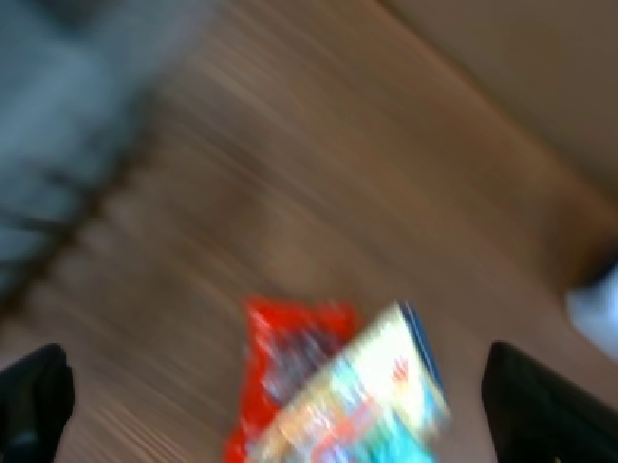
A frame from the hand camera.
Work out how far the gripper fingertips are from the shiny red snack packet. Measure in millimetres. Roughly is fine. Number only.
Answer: 388
